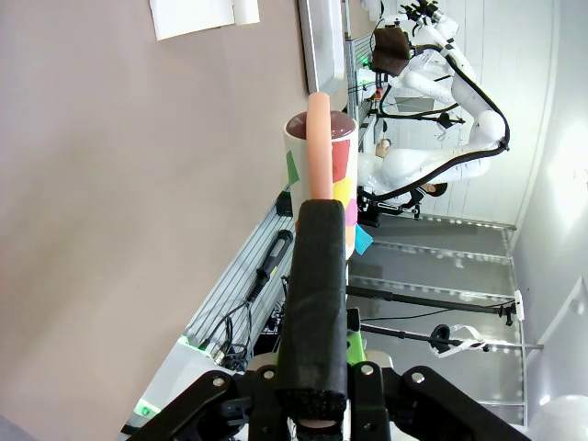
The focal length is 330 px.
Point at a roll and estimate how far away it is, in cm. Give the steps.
Pixel: (322, 151)
Edge pixels: (307, 146), (331, 145)
Apparent size = √((331 − 307)² + (146 − 145)²) = 24 px
Real size ≈ 1.1 cm
Depth = focal length × real size / apparent size = 330 × 1.1 / 24 = 15.1 cm
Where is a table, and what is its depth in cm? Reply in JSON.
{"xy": [138, 184], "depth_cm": 31.2}
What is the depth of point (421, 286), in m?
3.502
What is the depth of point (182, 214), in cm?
38.7
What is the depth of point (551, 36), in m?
2.426
